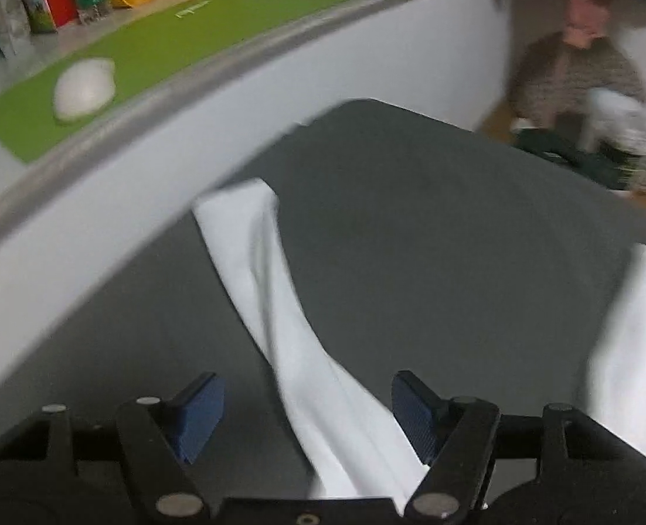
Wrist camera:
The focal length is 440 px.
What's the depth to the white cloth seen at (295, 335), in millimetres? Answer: 354
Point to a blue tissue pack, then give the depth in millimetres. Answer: blue tissue pack not visible
